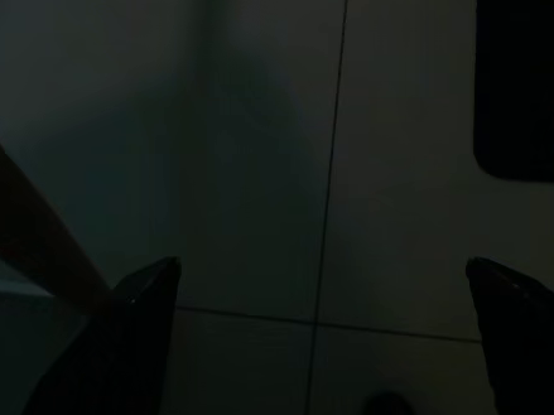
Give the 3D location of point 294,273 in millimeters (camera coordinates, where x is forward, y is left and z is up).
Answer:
(669, -24, -87)

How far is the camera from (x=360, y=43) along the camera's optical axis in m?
0.734

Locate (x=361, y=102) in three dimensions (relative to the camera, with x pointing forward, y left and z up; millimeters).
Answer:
(714, -119, 147)

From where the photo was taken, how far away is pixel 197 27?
766 millimetres

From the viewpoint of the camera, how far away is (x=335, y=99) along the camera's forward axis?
2.356ft

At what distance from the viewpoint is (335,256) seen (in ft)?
2.197

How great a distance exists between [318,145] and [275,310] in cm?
23.3

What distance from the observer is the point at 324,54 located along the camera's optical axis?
0.734m

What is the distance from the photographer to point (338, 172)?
0.694m

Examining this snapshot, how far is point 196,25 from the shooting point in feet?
2.514

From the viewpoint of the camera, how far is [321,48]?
0.736 m

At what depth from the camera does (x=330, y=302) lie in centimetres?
65.8

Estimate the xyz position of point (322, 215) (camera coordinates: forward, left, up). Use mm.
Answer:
(683, -61, -10)
